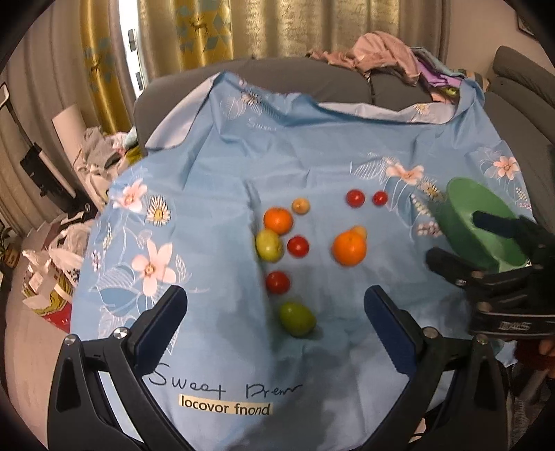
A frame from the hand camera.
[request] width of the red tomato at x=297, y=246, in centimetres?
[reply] 2.8 cm.
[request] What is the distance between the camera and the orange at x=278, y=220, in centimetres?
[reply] 28.8 cm.
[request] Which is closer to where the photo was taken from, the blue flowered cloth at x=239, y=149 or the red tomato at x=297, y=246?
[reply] The red tomato.
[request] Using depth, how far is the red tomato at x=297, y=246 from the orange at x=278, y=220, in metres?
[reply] 0.046 m.
